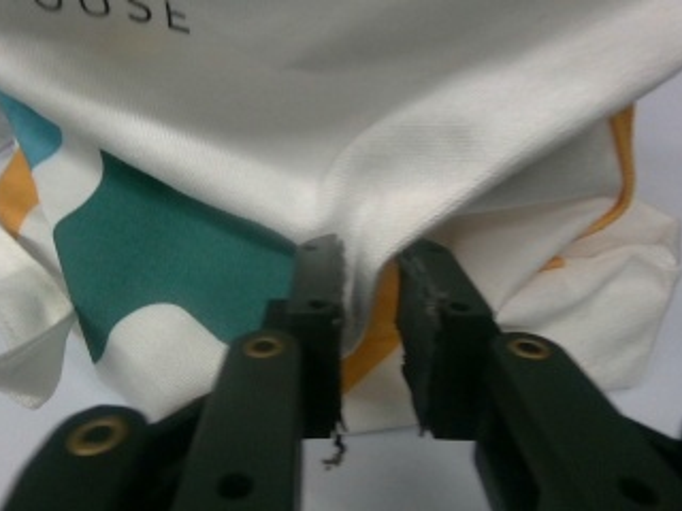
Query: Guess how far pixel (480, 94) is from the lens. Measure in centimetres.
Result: 9.6cm from the camera.
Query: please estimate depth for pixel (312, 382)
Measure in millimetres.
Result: I'd say 78mm.
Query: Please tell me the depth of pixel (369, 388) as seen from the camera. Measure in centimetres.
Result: It's about 17.0cm away.
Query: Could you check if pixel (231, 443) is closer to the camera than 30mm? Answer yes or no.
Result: No
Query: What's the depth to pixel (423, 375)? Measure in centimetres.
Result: I'd say 8.1cm.
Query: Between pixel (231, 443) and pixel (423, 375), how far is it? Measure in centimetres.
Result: My estimate is 3.9cm.
